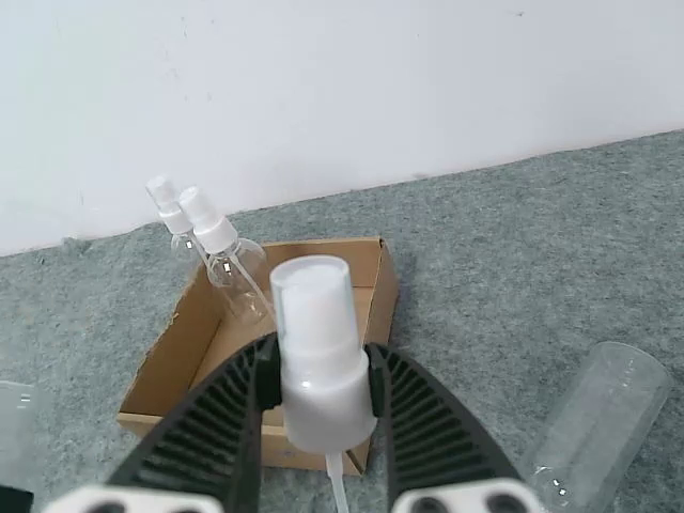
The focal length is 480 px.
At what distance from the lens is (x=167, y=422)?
0.312 ft

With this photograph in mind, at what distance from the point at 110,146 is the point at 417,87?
1.275ft

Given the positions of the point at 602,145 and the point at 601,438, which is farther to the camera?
the point at 602,145

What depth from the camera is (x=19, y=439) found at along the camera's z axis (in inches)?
18.79

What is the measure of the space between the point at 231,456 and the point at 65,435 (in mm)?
474

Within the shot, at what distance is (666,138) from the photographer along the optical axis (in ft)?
1.72

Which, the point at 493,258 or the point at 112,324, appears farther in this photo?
the point at 112,324

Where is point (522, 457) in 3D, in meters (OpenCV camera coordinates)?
(0.113, 0.132, 0.319)

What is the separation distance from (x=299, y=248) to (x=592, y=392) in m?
0.28

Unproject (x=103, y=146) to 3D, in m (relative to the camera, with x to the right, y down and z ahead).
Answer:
(-0.314, -0.140, 0.612)

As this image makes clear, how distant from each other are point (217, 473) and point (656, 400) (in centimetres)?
29.2

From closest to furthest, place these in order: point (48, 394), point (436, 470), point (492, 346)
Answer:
point (436, 470), point (492, 346), point (48, 394)

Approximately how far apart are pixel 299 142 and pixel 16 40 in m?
0.32

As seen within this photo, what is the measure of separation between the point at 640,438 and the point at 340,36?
43.8 cm

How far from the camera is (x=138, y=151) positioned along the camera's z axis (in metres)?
0.61

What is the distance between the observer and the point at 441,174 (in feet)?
2.04

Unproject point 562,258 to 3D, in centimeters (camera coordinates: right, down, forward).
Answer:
(19.3, 0.0, 44.2)

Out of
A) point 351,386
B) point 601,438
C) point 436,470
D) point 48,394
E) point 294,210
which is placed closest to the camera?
point 436,470

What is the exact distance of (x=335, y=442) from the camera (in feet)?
0.41

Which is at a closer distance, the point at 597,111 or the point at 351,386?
the point at 351,386

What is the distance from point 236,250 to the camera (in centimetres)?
39.5

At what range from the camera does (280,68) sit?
0.53 meters

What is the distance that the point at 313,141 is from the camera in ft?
1.95
